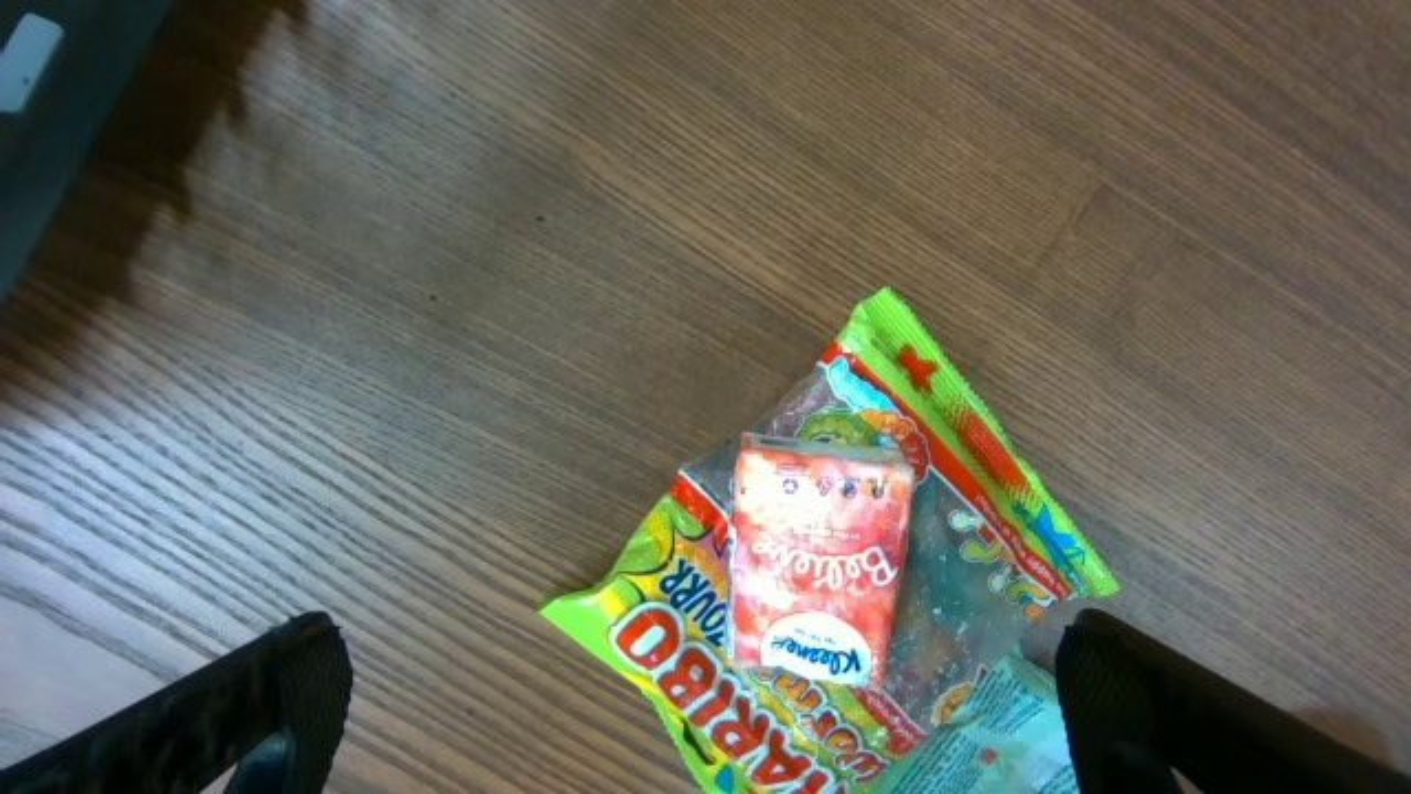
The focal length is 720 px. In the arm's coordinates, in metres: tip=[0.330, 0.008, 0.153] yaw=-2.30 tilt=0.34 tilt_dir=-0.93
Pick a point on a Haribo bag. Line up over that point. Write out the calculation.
Haribo bag: at (777, 731)
Going straight down, the gripper lands at: (672, 433)
Offset right in the image ≈ 0.035 m
Offset up in the image ≈ -0.101 m
Image right, in the arm's axes = (cos(yaw), sin(yaw)) = (cos(-2.30), sin(-2.30)) = (-0.666, -0.746)
Image up, in the arm's axes = (-sin(yaw), cos(yaw)) = (0.746, -0.666)
Move = offset right × image right + offset up × image up = 0.035 × (-0.666, -0.746) + (-0.101) × (0.746, -0.666) = (-0.099, 0.041) m
Goal = tip + move = (0.330, 0.008) + (-0.099, 0.041) = (0.231, 0.049) m
Distance to move = √((-0.099)² + 0.041²) = 0.107 m
Lined up to begin with (within 0.02 m)? 0.107 ≥ 0.02, so no
